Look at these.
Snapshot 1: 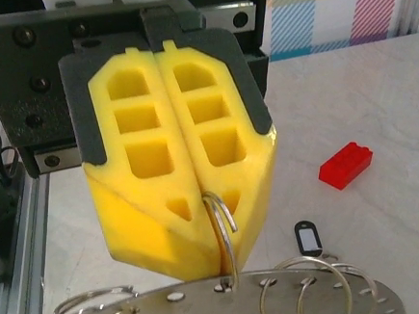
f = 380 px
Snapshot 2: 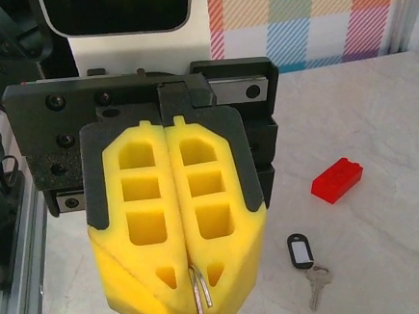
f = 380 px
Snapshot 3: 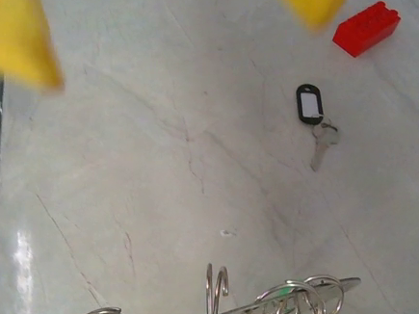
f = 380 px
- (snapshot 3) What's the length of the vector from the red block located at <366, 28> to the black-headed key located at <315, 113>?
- ~11.6 cm
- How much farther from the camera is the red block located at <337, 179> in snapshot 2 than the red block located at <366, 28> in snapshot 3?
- 8.1 cm
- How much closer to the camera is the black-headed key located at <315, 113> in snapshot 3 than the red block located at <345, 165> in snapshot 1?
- 9.8 cm
